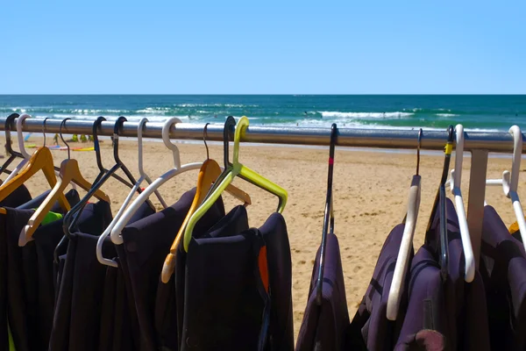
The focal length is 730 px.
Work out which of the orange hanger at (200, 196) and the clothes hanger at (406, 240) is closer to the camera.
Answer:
clothes hanger
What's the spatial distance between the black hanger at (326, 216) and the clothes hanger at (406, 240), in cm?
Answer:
13.7
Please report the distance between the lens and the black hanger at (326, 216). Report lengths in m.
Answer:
1.143
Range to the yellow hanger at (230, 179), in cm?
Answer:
119.0
